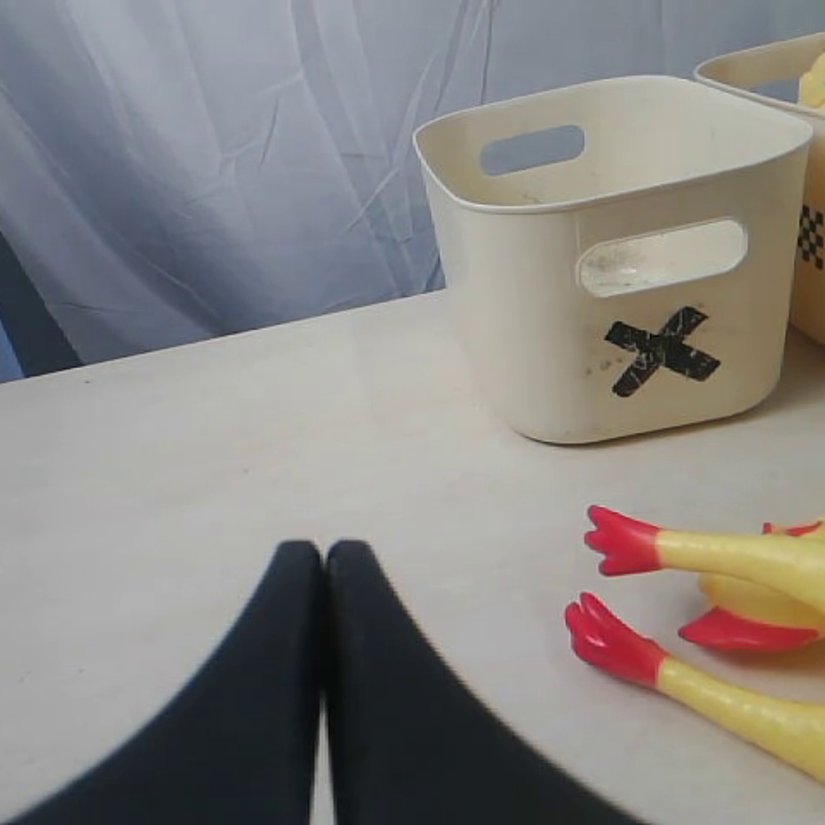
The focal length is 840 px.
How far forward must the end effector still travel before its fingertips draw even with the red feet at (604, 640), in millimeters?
166 mm
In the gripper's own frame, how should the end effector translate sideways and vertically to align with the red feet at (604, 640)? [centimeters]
10.7 cm right / 13.6 cm down
